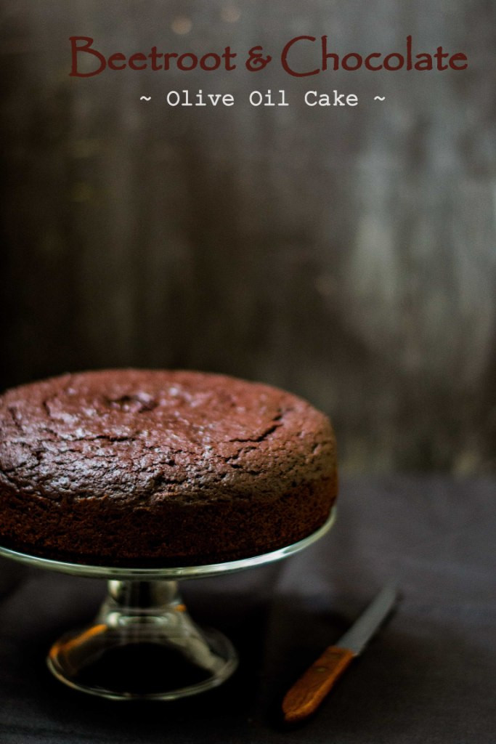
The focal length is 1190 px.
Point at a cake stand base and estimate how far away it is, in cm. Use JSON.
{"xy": [142, 647], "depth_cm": 71.5}
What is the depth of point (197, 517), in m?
0.63
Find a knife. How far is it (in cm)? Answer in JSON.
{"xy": [336, 658], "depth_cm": 70.0}
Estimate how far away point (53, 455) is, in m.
0.65
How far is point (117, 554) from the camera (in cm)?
62.9
